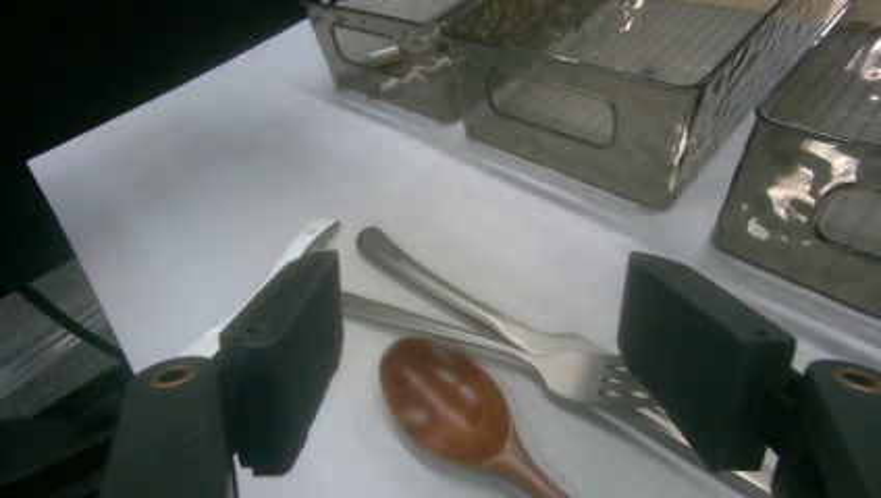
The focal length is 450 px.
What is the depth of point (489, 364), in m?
0.210
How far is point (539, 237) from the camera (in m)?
0.254
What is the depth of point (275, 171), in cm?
34.6
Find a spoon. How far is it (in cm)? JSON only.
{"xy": [445, 399], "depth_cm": 18.0}
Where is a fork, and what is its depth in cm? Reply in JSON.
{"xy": [584, 376], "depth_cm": 19.0}
